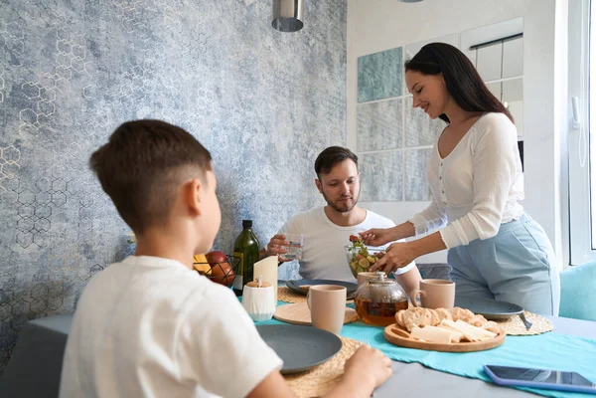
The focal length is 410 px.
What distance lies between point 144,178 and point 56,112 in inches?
42.2

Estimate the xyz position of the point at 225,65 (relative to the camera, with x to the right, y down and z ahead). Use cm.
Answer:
(-37, -69, 212)

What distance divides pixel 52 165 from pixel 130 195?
1.02 metres

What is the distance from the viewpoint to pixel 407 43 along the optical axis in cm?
277

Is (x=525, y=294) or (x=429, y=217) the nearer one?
(x=525, y=294)

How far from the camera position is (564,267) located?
7.39ft

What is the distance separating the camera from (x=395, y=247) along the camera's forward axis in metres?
1.28

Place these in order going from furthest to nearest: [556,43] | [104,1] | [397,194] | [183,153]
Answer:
[397,194]
[556,43]
[104,1]
[183,153]

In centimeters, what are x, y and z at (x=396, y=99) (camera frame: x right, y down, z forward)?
(67, -67, 279)

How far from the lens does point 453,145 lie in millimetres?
1474

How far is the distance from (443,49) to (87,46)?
1322 mm

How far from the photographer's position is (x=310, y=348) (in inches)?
33.2

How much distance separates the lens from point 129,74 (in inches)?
66.5

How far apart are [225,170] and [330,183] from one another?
0.54m

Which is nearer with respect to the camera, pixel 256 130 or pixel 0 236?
pixel 0 236

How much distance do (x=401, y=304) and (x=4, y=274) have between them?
49.4 inches

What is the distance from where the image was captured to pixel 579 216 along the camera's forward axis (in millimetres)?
2250

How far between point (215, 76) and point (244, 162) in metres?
0.47

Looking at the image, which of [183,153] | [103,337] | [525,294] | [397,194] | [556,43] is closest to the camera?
[103,337]

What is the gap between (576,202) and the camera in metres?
2.26

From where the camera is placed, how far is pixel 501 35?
7.79ft

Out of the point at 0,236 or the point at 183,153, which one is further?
the point at 0,236

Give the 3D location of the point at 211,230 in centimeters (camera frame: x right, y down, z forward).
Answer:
(-15, 5, 71)
